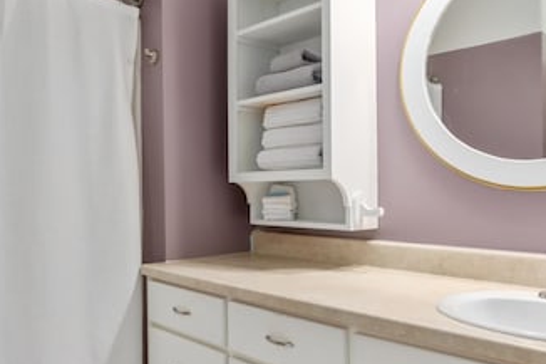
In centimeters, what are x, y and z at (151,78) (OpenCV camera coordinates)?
(-50, -42, 184)

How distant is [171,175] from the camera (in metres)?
1.81

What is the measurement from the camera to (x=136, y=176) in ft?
5.77

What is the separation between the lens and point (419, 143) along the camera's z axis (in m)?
1.70

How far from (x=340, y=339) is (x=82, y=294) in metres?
0.91

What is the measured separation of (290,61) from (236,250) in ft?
2.74

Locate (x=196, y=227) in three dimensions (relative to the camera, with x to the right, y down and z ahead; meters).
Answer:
(-0.32, 0.19, 1.90)

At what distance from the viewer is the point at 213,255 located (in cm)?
196

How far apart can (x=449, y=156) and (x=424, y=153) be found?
92 millimetres

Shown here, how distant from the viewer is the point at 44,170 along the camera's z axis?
4.84 feet

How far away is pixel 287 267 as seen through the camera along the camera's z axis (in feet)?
5.72

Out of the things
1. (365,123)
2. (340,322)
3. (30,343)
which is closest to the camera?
(340,322)

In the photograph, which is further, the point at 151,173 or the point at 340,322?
the point at 151,173

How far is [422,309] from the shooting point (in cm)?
117

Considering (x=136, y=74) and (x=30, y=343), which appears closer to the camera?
(x=30, y=343)

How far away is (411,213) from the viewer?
171cm

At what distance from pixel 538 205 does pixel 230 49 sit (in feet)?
3.68

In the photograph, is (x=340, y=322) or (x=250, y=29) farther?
(x=250, y=29)

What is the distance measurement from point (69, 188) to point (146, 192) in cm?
37

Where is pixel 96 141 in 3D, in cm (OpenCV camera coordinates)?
(-66, -15, 165)

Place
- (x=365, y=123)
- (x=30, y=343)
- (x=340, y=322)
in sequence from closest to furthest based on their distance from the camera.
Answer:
(x=340, y=322) → (x=30, y=343) → (x=365, y=123)

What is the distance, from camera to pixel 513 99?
152 cm

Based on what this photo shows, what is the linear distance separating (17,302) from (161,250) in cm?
57
